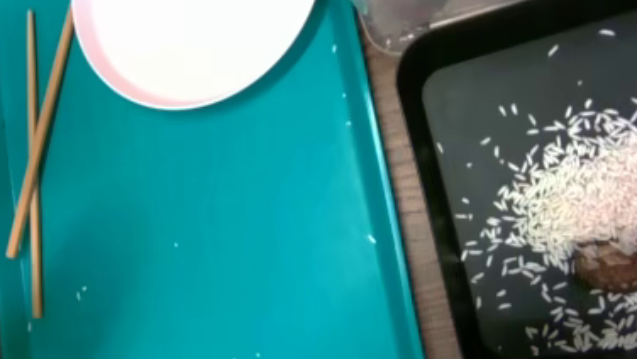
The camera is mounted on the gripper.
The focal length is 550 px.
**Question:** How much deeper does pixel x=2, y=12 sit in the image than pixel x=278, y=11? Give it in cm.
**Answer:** roughly 6.8 centimetres

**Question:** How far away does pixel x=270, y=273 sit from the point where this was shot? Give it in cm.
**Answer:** roughly 34.5 centimetres

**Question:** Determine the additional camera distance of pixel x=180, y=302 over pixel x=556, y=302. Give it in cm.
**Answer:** roughly 5.4 centimetres

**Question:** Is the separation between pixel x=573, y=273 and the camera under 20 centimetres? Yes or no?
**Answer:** no

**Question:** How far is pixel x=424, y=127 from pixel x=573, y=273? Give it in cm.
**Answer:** roughly 10.8 centimetres

